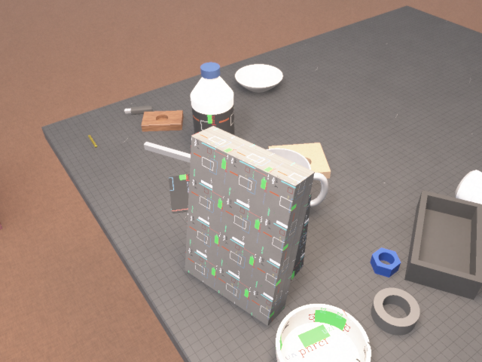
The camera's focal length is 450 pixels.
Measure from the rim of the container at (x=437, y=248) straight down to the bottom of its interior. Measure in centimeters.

2.6

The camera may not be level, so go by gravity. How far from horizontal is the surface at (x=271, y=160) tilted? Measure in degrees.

11

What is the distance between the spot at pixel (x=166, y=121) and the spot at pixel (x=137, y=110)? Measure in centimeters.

7.6

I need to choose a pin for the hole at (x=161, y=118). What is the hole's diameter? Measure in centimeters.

2.3

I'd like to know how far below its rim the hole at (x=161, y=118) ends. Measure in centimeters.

0.8

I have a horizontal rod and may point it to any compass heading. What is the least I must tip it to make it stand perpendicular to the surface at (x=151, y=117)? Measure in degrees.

90

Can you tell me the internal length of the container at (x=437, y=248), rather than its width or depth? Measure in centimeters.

12.7

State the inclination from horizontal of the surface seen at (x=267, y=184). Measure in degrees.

79

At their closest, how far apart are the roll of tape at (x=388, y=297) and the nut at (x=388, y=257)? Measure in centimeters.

3.0

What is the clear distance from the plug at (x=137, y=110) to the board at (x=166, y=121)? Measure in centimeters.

1.2

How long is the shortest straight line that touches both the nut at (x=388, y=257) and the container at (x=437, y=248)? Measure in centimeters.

1.0

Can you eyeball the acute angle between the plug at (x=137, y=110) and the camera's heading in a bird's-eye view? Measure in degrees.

83

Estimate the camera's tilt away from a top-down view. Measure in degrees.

49

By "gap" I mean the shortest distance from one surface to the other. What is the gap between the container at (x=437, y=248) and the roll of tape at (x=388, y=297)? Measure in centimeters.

3.2

